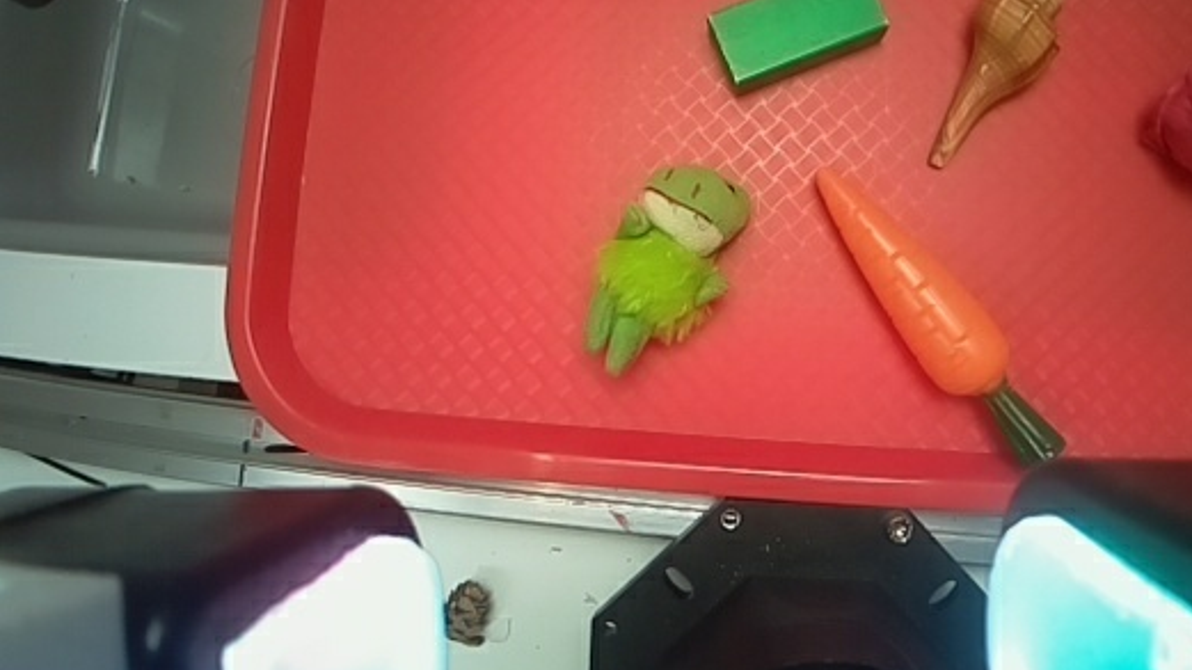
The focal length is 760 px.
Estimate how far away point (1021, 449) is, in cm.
25.9
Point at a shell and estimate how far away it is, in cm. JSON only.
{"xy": [1007, 51], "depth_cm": 26.3}
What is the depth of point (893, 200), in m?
0.279
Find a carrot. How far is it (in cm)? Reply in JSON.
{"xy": [914, 289], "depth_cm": 25.7}
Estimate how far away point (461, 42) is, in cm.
29.2
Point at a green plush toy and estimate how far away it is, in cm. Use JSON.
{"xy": [662, 266], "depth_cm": 24.6}
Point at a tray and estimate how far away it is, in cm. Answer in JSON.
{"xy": [259, 115], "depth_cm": 27.9}
